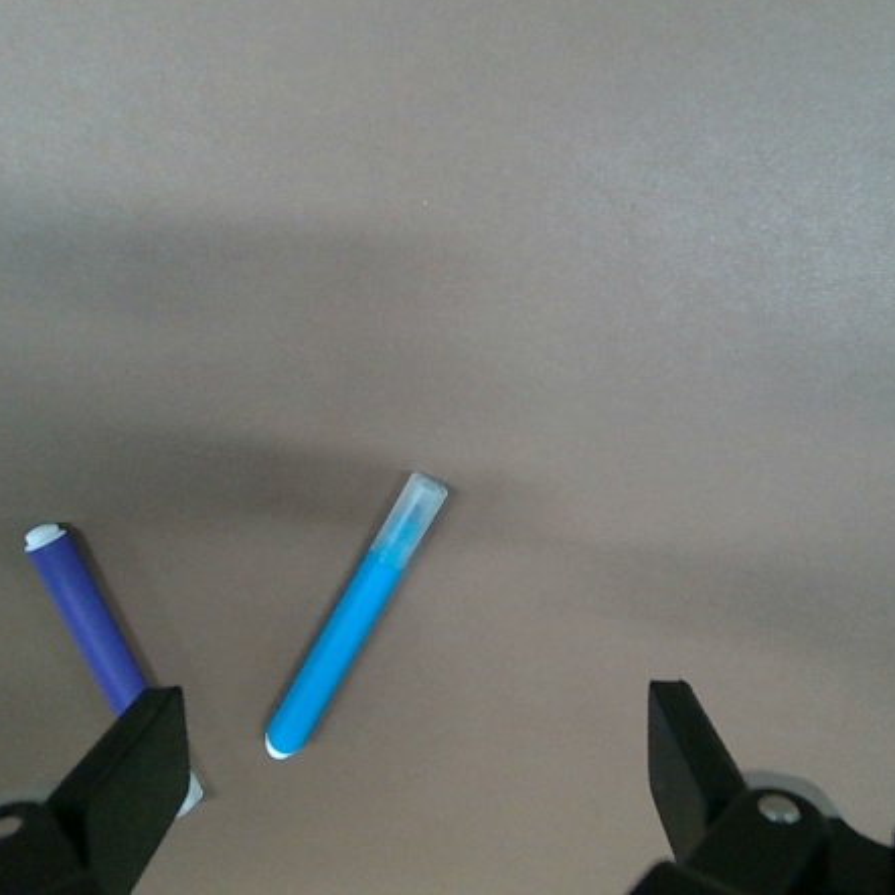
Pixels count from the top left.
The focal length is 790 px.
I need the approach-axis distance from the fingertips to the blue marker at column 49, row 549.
136 millimetres

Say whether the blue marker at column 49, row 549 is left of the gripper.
yes

